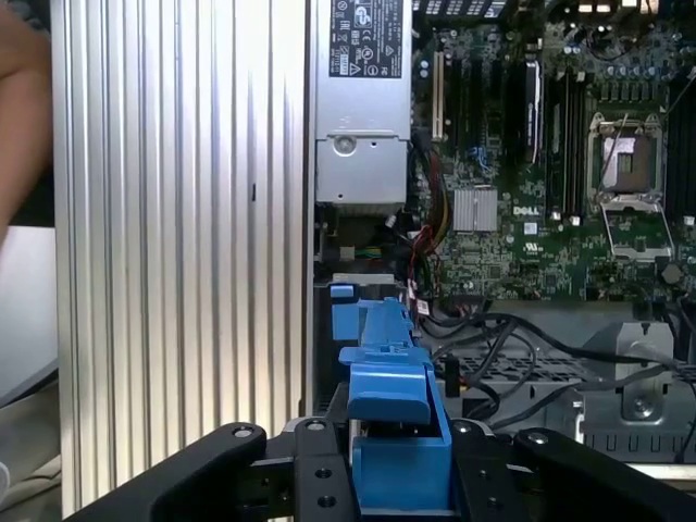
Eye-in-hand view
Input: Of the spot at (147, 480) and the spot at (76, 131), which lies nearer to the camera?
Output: spot at (147, 480)
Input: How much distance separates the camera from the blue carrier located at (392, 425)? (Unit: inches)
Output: 4.2
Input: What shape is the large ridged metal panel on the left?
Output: It is a tall rectangle with ridges running along its length.
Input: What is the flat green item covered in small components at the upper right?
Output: It is a computer motherboard.
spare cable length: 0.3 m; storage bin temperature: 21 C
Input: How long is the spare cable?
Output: The spare cable is 0.3 m long.
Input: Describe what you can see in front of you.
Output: An open computer chassis fills the right side of the view, with a green circuit board, a metal power supply and black cables. A large ridged silver panel stands on the left, and a blue plastic part is at the bottom centre between the dark gripper parts. Part of a person's bare skin shows at the upper left edge.
